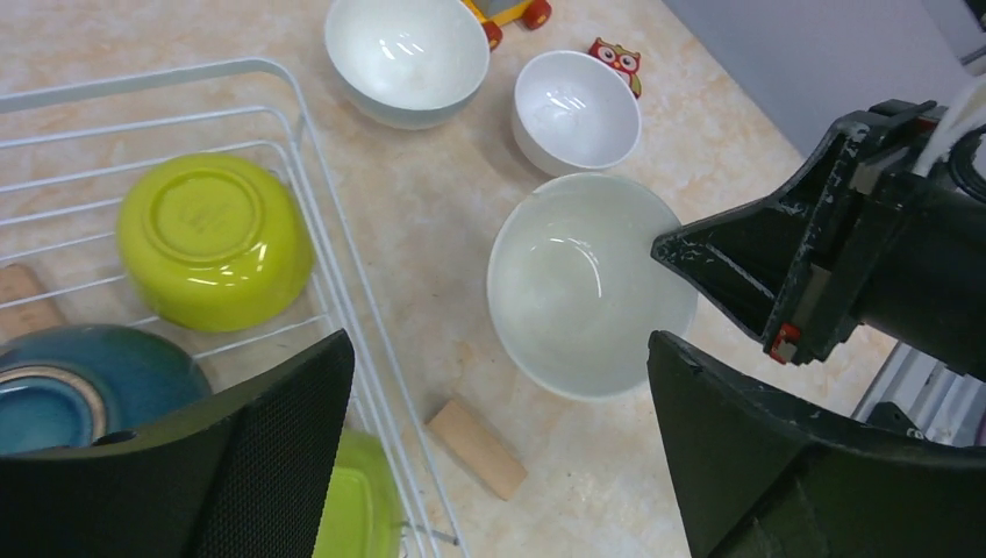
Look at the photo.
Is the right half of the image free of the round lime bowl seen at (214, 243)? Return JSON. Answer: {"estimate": "yes"}
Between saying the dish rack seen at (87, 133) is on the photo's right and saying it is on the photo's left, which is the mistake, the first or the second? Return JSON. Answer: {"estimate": "the first"}
